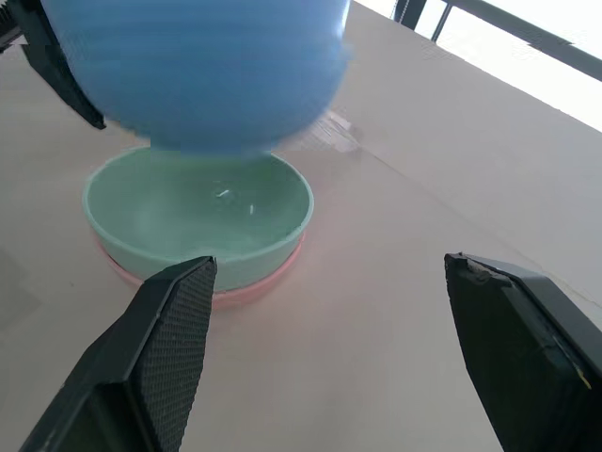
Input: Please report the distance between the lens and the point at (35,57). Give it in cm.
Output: 16.9cm
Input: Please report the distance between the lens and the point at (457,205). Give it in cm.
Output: 38.5cm
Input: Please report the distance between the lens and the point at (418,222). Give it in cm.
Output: 35.5cm
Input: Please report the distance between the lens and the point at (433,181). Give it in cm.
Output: 40.3cm
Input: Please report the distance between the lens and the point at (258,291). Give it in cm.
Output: 26.4cm
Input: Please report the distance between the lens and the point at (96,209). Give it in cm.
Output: 21.4cm
